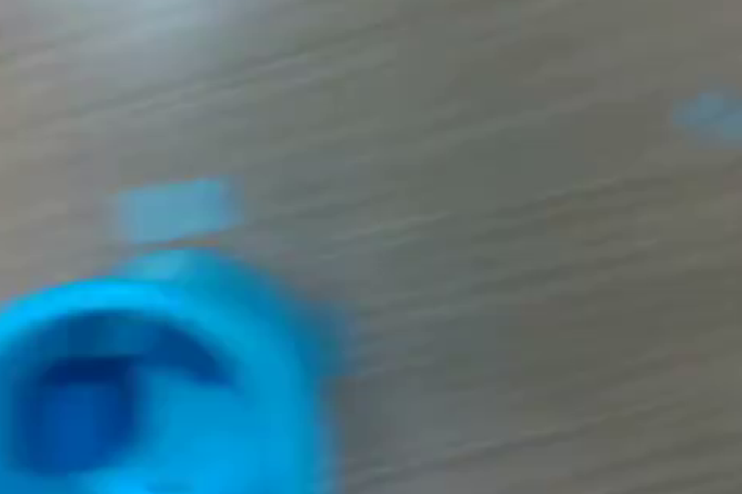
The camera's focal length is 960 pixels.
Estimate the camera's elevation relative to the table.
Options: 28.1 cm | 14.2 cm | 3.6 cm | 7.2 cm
28.1 cm
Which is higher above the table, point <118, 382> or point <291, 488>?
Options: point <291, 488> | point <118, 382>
point <291, 488>
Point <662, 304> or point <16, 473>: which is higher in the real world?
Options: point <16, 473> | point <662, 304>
point <16, 473>
